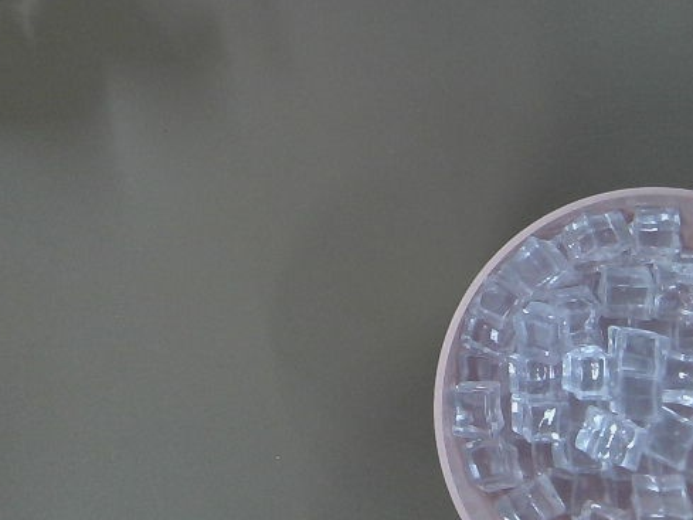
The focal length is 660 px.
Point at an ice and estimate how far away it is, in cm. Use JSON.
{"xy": [662, 506], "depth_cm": 33.0}
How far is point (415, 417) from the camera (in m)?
0.39
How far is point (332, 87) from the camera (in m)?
0.41
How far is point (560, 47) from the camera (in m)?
0.41
